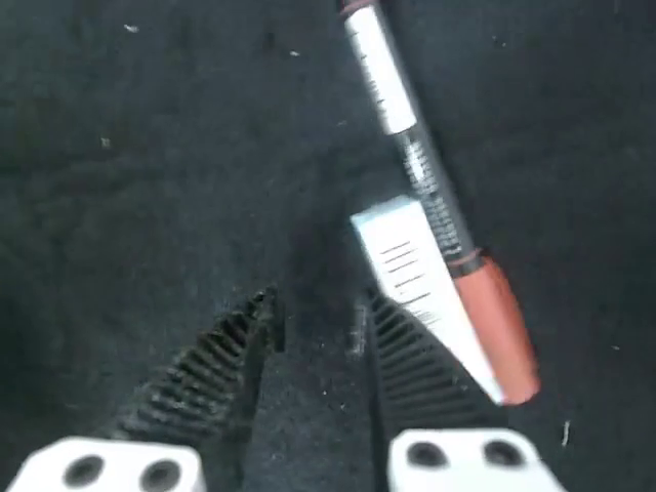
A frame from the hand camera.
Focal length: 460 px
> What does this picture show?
A robot gripper's two ribbed black fingers reach over a dark surface where a marker-like object with a red end lies beside a small white printed item.
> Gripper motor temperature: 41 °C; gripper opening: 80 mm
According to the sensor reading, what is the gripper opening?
The gripper opening reads 80 mm.
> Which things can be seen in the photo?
Gripper fingers, a marker-like object, a white printed item, a dark surface
> Find the distance between the point near 155,154 and the camera.
134 mm
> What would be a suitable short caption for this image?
Gripper above objects on a dark surface
